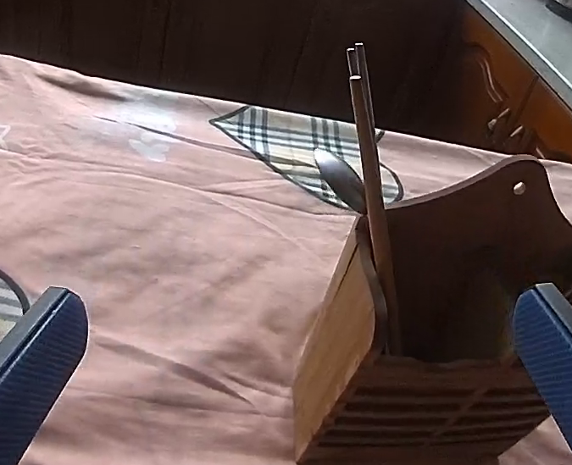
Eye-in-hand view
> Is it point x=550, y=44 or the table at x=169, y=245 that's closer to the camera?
the table at x=169, y=245
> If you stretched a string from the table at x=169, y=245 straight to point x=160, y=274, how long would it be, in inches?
1.1 in
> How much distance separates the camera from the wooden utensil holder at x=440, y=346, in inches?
10.2 in
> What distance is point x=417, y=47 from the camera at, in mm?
1286 mm
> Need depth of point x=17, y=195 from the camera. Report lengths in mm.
370 mm
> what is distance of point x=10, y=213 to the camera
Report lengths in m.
0.354 m
